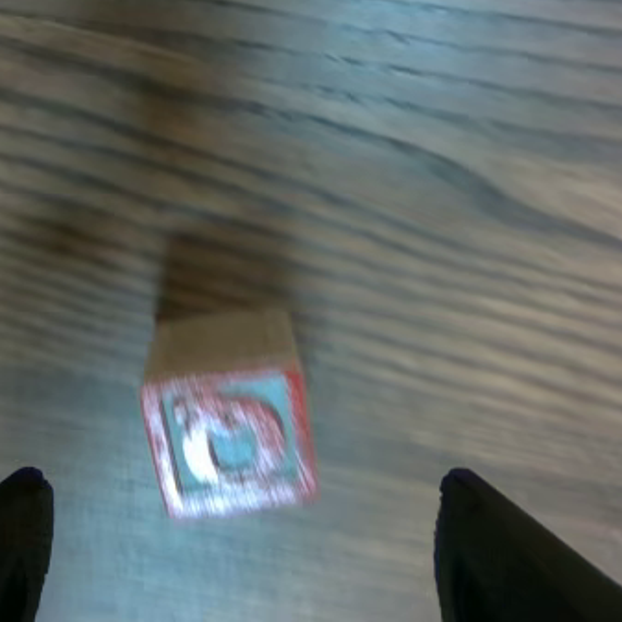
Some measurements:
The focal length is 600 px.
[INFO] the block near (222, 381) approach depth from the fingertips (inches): 0.7
